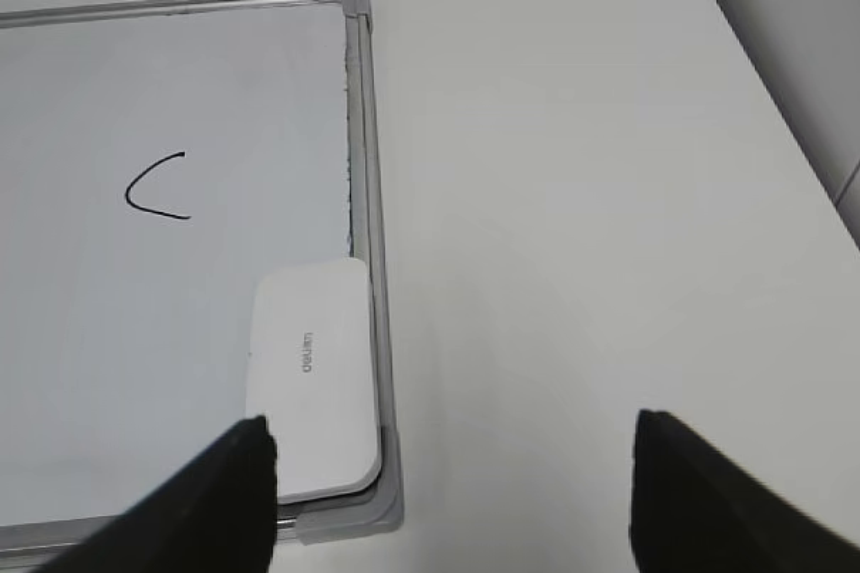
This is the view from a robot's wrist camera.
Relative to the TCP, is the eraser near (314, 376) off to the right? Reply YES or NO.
NO
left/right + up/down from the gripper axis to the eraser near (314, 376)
left 2.4 in / down 3.6 in
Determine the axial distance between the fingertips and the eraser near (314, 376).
about 7.6 in
